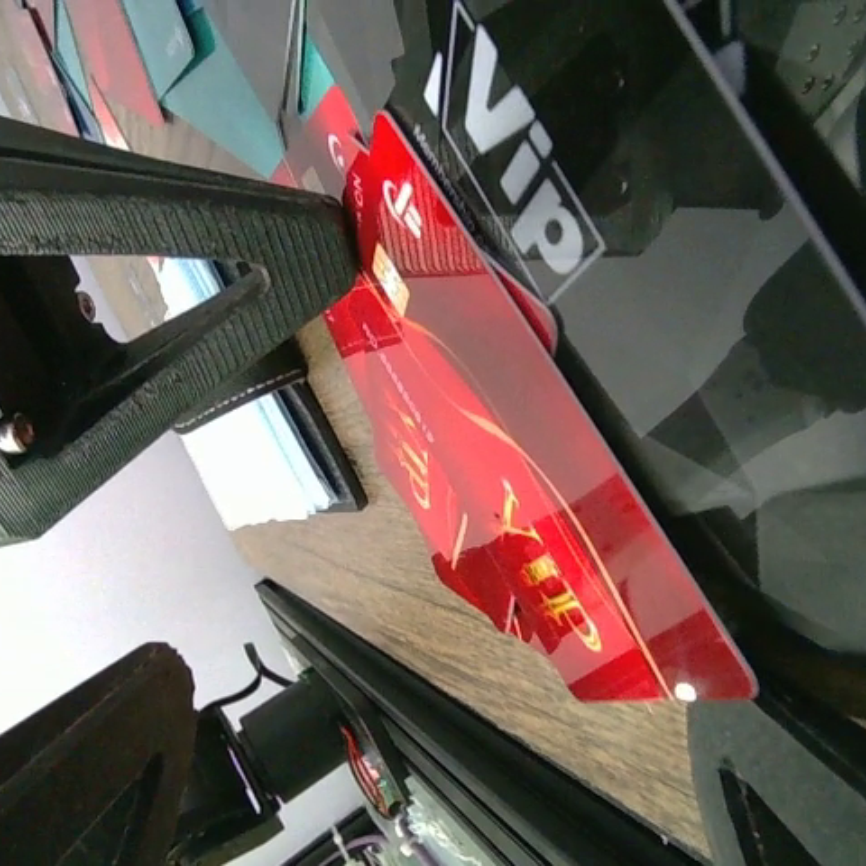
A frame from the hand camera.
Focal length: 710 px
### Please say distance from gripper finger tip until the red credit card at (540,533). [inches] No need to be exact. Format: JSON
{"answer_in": 1}

